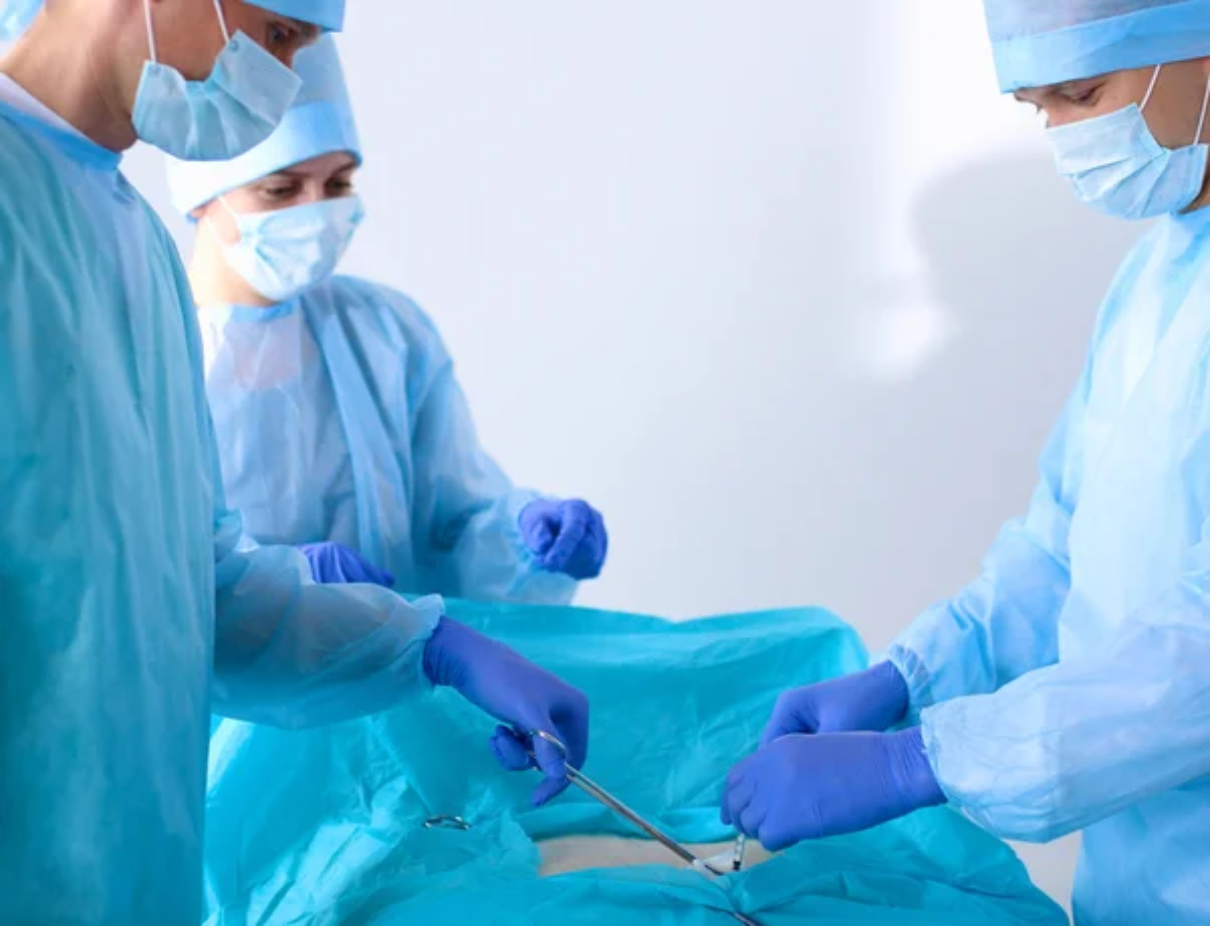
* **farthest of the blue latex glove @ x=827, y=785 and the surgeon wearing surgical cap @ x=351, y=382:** the surgeon wearing surgical cap
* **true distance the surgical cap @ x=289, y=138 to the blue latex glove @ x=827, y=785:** 3.0 ft
